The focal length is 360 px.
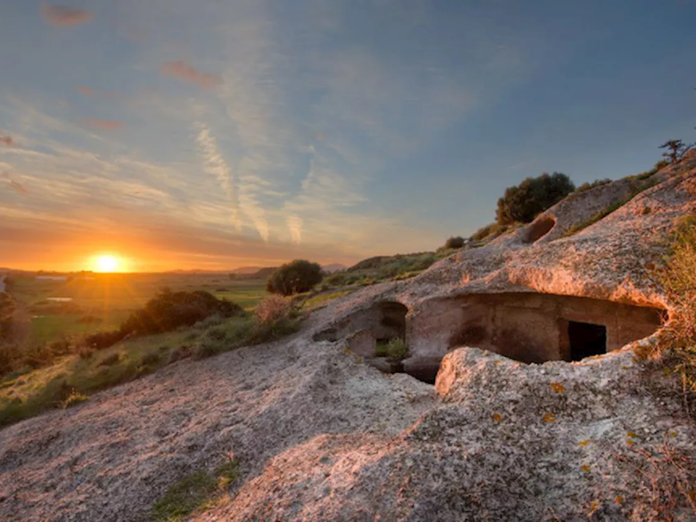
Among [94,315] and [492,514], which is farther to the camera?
[94,315]

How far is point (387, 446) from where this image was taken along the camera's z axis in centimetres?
481

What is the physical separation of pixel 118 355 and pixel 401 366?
16.5 metres

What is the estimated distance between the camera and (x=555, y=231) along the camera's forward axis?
19613 millimetres

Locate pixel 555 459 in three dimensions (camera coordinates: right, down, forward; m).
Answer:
(2.42, 2.32, 4.18)

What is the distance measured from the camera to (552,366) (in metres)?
5.78

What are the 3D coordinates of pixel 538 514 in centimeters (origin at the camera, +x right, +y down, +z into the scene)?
(193, 258, 364)

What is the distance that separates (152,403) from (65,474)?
10.9 feet

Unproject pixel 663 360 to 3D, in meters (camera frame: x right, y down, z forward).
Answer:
(4.45, 1.41, 5.06)

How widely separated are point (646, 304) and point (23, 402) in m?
22.2

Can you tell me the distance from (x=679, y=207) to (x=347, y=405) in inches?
437

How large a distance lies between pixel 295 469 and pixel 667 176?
70.4ft

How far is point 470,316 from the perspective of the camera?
41.2ft

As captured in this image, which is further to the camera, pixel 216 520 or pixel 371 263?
pixel 371 263

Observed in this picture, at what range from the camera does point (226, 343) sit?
1525 centimetres

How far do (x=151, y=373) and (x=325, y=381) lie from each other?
10.5 metres

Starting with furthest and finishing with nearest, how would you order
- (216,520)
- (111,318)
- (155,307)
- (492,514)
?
1. (111,318)
2. (155,307)
3. (216,520)
4. (492,514)

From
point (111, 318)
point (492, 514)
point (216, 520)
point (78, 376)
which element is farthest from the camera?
point (111, 318)

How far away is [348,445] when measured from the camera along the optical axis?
5528 mm

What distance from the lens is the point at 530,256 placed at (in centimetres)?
1127

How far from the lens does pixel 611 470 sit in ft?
12.4

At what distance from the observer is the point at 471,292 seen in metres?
11.9

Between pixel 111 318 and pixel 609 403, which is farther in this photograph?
pixel 111 318
